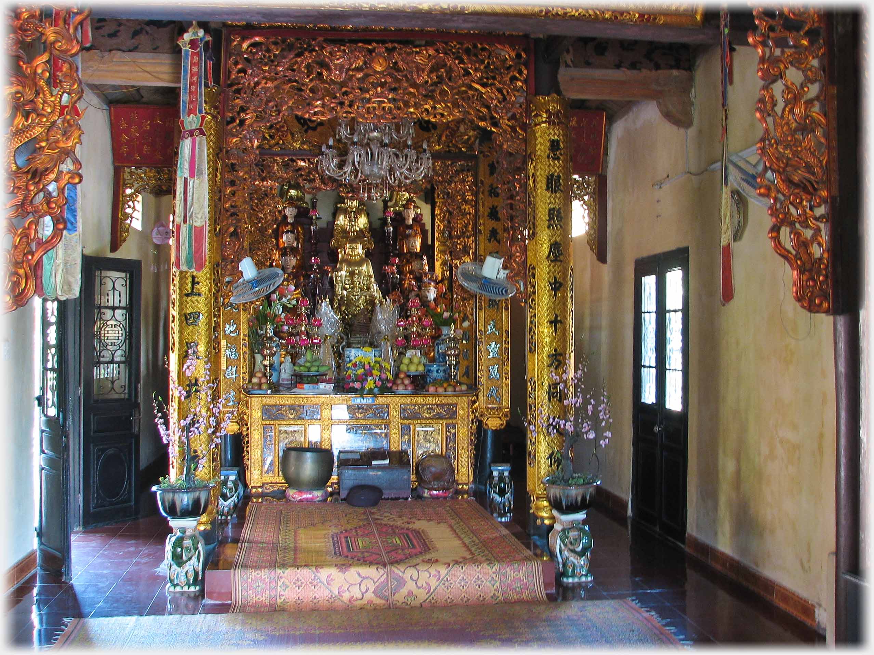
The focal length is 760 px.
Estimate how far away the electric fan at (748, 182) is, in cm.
483.2
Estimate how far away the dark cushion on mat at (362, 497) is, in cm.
619.1
